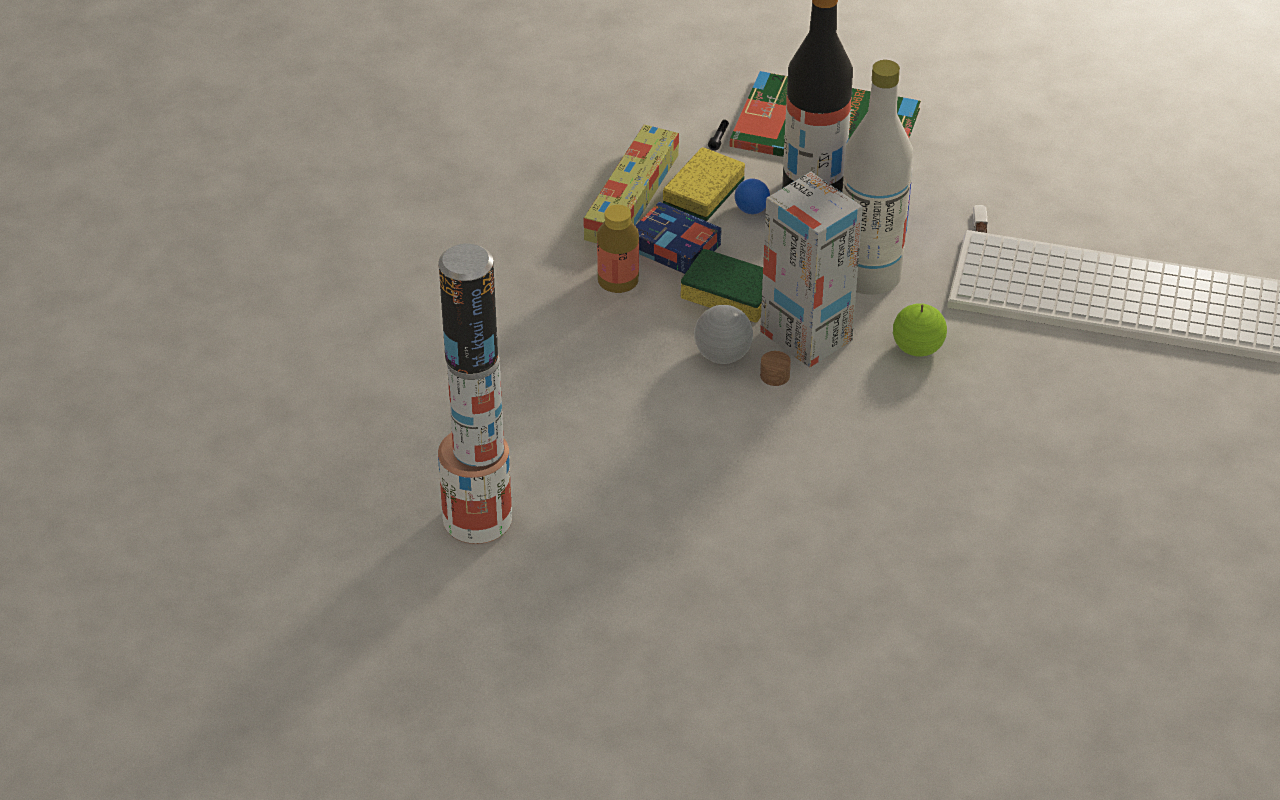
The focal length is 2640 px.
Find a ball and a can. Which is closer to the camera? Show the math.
Ball: at (723, 334), depth: about 295.0 cm
Can: at (468, 308), depth: about 256.4 cm
Comparison: 256.4 < 295.0
Closer to the camera: can
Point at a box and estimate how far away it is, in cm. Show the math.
Pixel: (810, 268)
Edges: (802, 362), (816, 175)
Size in pixels = sqrt((816 - 802)^2 + (362 - 175)^2) = 188 px
True size: about 22.0 cm
Distance from the camera = focal length * true size / size in pixels = 2640 * 22.0 / 188 = 308.9 cm
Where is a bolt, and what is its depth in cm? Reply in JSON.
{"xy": [718, 136], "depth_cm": 327.1}
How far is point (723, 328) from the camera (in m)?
2.95
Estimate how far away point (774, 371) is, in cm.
295.6
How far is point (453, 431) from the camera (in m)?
2.71
